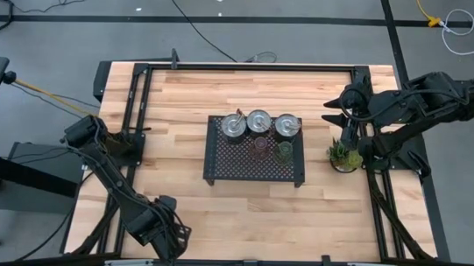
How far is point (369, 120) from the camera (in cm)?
60.5
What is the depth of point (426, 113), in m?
0.51
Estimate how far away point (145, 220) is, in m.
0.61
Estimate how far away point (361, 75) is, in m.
0.65
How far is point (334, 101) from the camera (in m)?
0.68
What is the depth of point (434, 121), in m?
0.76
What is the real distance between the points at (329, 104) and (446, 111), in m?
0.24
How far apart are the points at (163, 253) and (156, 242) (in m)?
0.03
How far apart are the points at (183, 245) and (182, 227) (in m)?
0.04
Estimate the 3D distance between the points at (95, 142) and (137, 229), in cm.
21.3
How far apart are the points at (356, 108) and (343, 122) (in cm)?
7.2
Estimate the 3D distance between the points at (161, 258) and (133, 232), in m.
0.10
